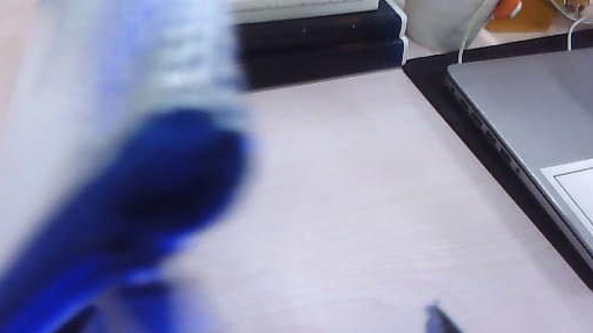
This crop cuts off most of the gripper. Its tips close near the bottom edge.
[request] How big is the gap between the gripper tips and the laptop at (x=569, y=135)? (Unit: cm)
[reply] About 41.3 cm.
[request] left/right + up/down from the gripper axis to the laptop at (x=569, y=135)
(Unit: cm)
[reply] Right by 22.1 cm and down by 15.1 cm.
